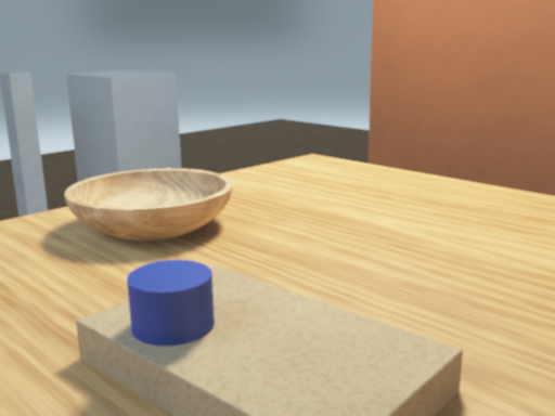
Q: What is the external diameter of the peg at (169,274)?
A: About 36 mm
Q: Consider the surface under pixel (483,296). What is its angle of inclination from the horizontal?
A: About 0 deg
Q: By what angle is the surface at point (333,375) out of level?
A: About 0 deg
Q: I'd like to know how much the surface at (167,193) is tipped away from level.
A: About 45 deg
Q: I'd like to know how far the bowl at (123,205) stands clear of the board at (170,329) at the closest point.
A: About 81 mm
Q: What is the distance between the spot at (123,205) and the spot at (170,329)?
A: About 261 mm
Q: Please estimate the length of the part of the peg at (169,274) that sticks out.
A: About 24 mm
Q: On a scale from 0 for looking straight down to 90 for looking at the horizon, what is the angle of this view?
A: About 74 deg
